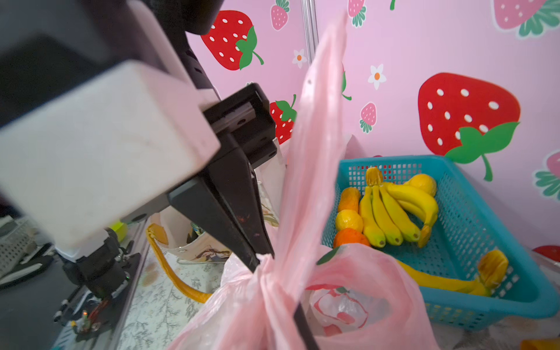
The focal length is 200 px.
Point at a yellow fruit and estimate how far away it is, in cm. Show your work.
Pixel: (348, 219)
Edge pixels: (335, 220), (362, 221)
Span in pixels = √((362 - 335)² + (221 - 220)²) = 27 px
Real span ≈ 5.3 cm
Depth = focal length · real span / span in pixels = 200 · 5.3 / 27 = 39.3 cm
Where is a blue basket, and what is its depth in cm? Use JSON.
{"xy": [469, 231], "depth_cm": 31.9}
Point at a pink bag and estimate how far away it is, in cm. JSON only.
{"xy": [246, 316], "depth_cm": 6.6}
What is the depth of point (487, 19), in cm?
32.6
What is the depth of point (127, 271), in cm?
50.6
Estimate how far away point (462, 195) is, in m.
0.353
